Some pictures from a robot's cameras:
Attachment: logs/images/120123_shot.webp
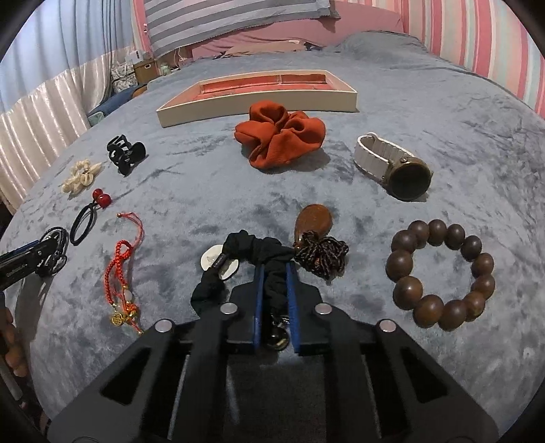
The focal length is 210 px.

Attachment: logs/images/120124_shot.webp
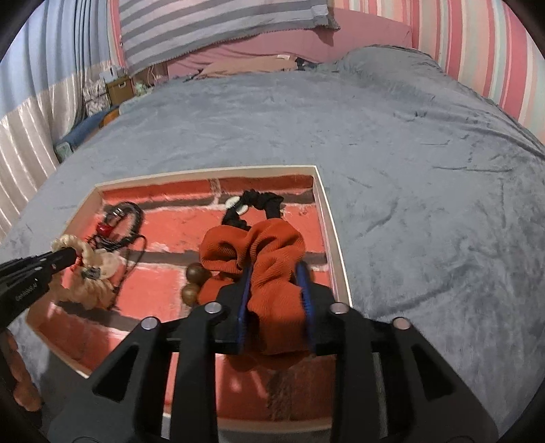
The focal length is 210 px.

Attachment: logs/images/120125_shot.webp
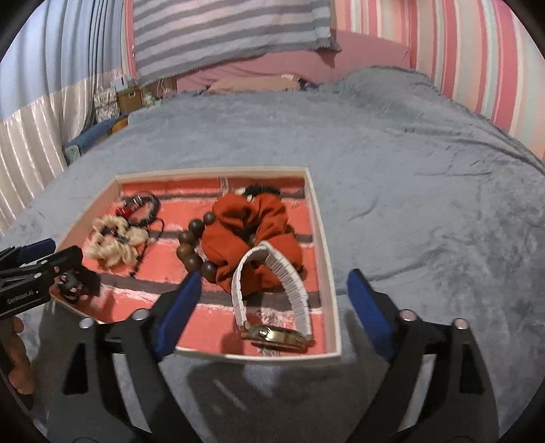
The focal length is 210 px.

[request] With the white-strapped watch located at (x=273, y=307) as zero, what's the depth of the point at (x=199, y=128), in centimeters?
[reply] 41.6 centimeters farther.
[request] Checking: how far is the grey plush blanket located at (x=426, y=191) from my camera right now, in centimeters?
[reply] I'd estimate 28.4 centimeters.
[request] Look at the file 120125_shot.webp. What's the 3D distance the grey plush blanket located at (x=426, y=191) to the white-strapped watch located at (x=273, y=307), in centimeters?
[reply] Straight line: 30.7 centimeters.
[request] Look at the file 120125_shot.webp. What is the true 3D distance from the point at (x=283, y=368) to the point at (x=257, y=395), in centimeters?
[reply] That's roughly 3.0 centimeters.
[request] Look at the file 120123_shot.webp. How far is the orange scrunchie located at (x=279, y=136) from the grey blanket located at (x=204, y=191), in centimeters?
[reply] They're about 8.2 centimeters apart.
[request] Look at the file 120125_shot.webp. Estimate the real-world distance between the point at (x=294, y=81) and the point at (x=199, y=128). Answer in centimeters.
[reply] Around 107.1 centimeters, point to point.
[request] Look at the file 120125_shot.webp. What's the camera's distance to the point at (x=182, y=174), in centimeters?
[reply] The point at (x=182, y=174) sits about 30.0 centimeters away.
